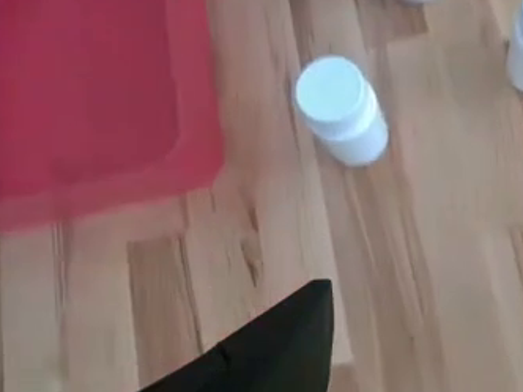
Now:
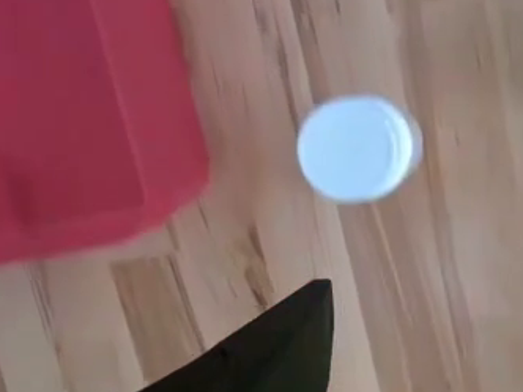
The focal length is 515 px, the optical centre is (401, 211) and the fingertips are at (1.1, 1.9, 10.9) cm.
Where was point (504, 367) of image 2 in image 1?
[461, 319]
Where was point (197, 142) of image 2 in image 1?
[217, 140]
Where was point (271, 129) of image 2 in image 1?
[273, 132]
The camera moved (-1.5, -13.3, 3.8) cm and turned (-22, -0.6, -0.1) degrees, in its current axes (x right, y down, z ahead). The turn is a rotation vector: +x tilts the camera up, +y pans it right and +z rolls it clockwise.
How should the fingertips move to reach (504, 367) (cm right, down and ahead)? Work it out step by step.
Match in image 1: (461, 319)
Lens distortion: small
Without the rotation = (461, 319) rotated by (22, 0.6, 0.1) degrees = (466, 119)
Parallax in y = 119 - 367 = -248 px
Pixels from centre = 119 - 211 = -92 px
Depth = (focal length * move down - pixels from centre * move ahead) / parallax = (515 * (-13.3) - (-92) * 3.8) / (-248) = (-6849.5 - (-349.6)) / (-248) = -6499.9 / (-248) = 26.2 cm
Right of the camera = (x - centre x) * depth / focal length = (504 - 401) * 26.2 / 515 = 5.2 cm
Down from the camera = (y - centre y) * depth / focal length = (367 - 211) * 26.2 / 515 = 7.9 cm
From the fingertips = (right, down, depth) - fingertips = (5.2, 7.9, 26.2) - (1.1, 1.9, 10.9) = (4.1, 6.0, 15.3) cm
Between the fingers? no
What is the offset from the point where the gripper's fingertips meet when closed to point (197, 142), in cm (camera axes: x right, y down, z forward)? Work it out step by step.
Match in image 1: (217, 140)
Lens distortion: small
Without the rotation = (217, 140) rotated by (22, 0.6, 0.1) degrees = (198, -84)
Parallax in y = -84 - 142 = -226 px
Pixels from centre = -84 - 211 = -295 px
Depth = (focal length * move down - pixels from centre * move ahead) / parallax = (515 * (-13.3) - (-295) * 3.8) / (-226) = (-6849.5 - (-1121)) / (-226) = -5728.5 / (-226) = 25.3 cm
Right of the camera = (x - centre x) * depth / focal length = (197 - 401) * 25.3 / 515 = -10.0 cm
Down from the camera = (y - centre y) * depth / focal length = (142 - 211) * 25.3 / 515 = -3.4 cm
From the fingertips = (right, down, depth) - fingertips = (-10.0, -3.4, 25.3) - (1.1, 1.9, 10.9) = (-11.1, -5.3, 14.4) cm
Between the fingers? no
